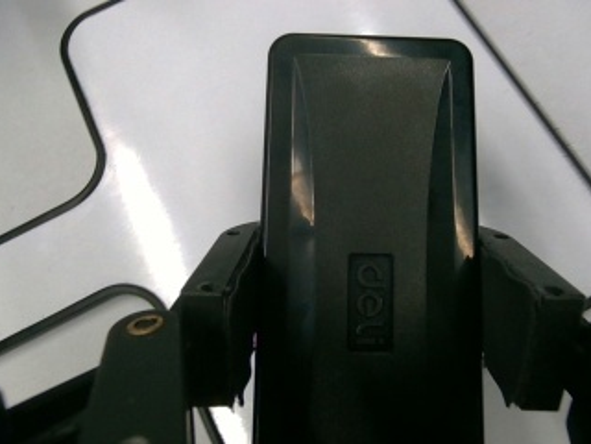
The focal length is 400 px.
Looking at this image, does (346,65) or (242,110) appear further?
(242,110)

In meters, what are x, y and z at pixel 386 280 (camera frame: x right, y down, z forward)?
(0.017, 0.011, 0.074)

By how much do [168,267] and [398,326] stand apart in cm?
10.5

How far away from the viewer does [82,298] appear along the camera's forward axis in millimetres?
154

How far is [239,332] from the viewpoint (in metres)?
0.068

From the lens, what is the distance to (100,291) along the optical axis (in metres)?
0.154

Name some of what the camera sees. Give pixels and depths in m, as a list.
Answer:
- board eraser (370,230): 0.077 m

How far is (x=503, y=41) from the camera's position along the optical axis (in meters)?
0.164

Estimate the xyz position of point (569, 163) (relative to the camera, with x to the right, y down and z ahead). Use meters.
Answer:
(0.104, -0.022, 0.145)

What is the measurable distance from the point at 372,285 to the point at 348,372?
0.053 feet

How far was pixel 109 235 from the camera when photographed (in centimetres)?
15.9

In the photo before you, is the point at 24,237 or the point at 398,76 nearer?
the point at 398,76

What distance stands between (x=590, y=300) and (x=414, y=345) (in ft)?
0.335

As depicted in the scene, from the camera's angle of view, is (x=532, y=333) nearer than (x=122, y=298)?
Yes

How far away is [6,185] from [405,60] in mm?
170

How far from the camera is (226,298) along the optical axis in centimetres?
6.4

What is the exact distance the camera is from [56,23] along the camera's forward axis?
19.1 cm

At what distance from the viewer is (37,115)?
0.180 m
